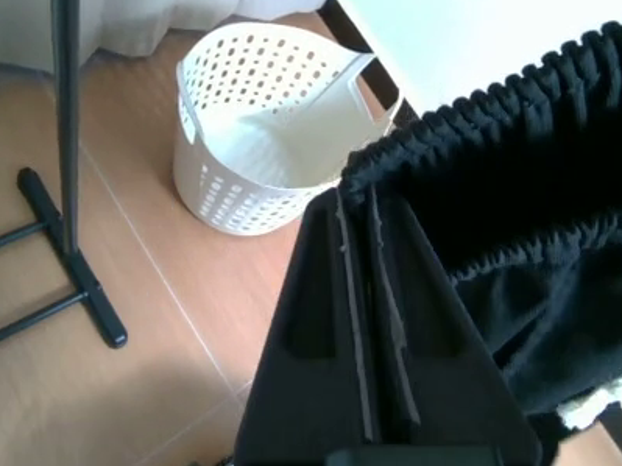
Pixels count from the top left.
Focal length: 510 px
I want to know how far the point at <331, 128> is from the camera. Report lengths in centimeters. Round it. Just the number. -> 122
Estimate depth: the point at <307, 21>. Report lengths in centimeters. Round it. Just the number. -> 153
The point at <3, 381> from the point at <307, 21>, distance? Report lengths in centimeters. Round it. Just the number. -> 123
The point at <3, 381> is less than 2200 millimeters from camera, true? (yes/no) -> yes
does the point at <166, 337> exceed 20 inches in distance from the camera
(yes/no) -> yes
